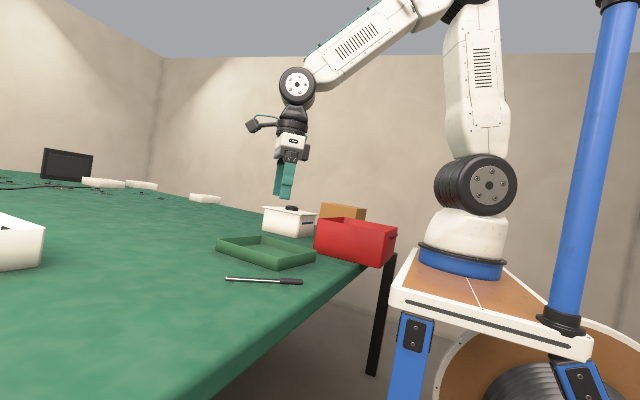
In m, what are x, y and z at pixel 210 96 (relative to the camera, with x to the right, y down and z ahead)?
(-1.186, -1.121, 3.206)

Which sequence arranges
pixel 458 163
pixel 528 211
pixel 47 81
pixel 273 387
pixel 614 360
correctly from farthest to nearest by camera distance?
pixel 47 81 → pixel 528 211 → pixel 273 387 → pixel 614 360 → pixel 458 163

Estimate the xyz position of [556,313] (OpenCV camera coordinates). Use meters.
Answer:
(0.297, 0.143, 0.372)

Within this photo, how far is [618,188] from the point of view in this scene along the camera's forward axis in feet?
6.387

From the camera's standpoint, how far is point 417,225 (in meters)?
2.390

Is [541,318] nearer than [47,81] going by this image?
Yes

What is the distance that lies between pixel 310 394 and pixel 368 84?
230.7 centimetres

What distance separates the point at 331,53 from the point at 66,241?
731 millimetres

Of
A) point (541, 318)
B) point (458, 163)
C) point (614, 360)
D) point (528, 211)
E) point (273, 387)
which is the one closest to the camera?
point (541, 318)

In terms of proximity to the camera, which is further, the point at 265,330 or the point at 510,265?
the point at 510,265

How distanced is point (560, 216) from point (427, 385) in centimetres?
147.0

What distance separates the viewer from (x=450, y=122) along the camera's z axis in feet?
2.181

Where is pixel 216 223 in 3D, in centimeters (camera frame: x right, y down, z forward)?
(-45.2, 10.3, 129.3)

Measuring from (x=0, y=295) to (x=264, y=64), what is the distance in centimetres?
297.6

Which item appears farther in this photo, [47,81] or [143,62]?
[143,62]

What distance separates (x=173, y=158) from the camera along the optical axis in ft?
11.040

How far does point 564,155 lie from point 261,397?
241.1 centimetres

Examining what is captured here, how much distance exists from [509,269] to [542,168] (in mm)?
758

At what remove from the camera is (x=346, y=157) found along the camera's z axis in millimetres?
2627

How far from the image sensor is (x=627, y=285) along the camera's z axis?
1.895 m

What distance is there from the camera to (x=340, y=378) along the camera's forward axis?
5.119 feet

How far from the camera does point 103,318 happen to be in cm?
38.6

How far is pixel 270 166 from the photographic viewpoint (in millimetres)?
2903
